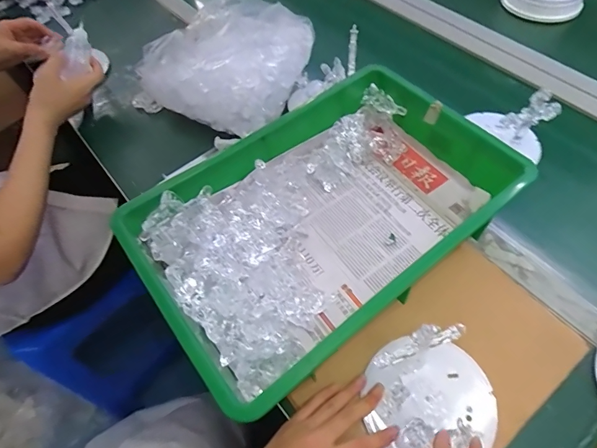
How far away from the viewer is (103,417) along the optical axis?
1.149 meters

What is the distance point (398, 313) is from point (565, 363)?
0.177 m

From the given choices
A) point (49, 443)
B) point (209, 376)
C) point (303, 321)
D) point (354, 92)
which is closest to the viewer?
point (209, 376)

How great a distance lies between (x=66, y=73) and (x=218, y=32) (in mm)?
244

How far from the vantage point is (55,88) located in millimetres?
576

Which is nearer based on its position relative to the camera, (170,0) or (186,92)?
(186,92)

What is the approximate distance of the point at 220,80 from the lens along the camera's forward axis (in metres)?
0.557

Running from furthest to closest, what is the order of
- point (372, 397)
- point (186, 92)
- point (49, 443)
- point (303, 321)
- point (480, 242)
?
1. point (49, 443)
2. point (186, 92)
3. point (480, 242)
4. point (303, 321)
5. point (372, 397)

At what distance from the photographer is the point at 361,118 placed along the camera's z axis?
53.8cm

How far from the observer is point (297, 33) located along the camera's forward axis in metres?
0.573

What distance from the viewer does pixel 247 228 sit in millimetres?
472

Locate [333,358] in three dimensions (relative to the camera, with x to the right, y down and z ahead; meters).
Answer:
(0.039, 0.147, 0.417)

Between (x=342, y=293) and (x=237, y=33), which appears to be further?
(x=237, y=33)

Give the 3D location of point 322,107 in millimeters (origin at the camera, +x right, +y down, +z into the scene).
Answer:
(34, -162, 530)

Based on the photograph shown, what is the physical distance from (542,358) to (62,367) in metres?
0.910

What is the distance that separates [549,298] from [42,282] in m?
0.756

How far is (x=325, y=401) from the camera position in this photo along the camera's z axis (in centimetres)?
38.7

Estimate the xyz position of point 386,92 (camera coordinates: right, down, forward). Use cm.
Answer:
(12.7, -18.8, 54.4)

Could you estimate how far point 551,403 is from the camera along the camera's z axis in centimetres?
37.5

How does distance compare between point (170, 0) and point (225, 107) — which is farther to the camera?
point (170, 0)

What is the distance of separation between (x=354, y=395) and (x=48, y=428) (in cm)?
105.5

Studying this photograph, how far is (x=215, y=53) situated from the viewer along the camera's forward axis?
0.571m

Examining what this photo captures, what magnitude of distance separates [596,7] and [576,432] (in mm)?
785
